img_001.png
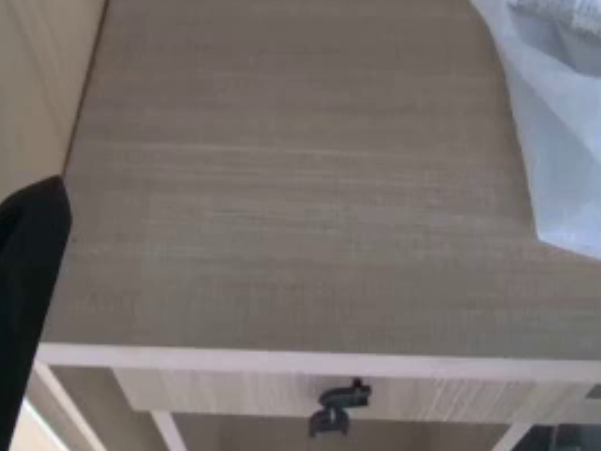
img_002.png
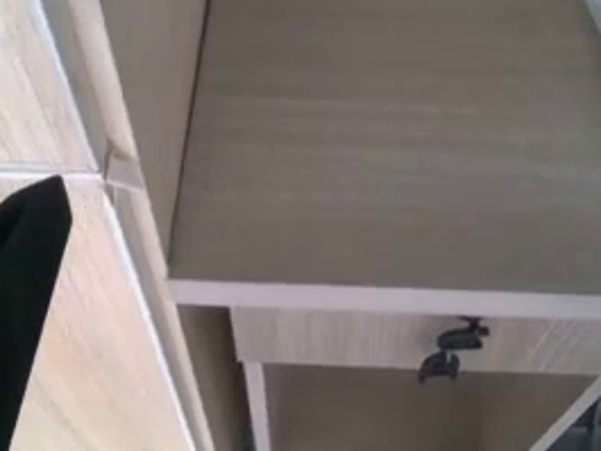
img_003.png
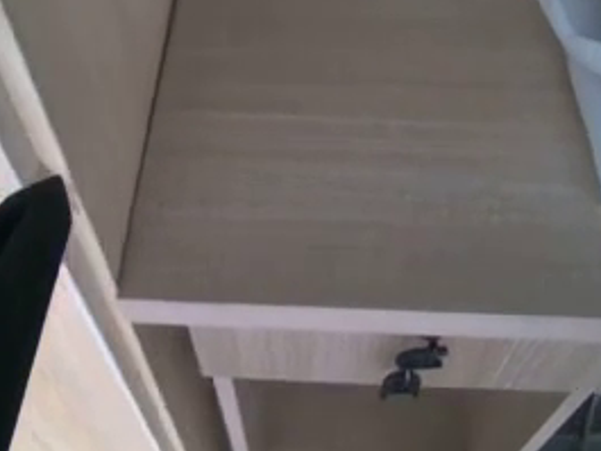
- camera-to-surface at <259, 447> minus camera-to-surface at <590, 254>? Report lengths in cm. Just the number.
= 47.4
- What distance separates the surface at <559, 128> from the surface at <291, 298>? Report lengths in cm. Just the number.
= 19.7
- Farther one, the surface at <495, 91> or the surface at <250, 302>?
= surface at <495, 91>
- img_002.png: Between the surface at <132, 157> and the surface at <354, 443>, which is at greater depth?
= surface at <354, 443>
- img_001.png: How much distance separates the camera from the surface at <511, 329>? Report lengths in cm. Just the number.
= 38.1
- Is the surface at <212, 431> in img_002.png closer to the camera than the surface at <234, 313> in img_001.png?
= No
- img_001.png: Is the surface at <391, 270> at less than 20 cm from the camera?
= No
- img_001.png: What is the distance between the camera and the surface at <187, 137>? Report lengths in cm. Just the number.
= 44.4
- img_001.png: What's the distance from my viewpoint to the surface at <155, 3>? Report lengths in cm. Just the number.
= 50.7
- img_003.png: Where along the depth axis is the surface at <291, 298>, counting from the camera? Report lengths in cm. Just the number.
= 38.8
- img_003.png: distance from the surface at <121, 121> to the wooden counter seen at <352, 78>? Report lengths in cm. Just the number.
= 15.5
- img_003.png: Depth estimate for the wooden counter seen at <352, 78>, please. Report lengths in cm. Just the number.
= 47.5
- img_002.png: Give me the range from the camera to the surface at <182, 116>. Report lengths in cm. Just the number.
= 43.2
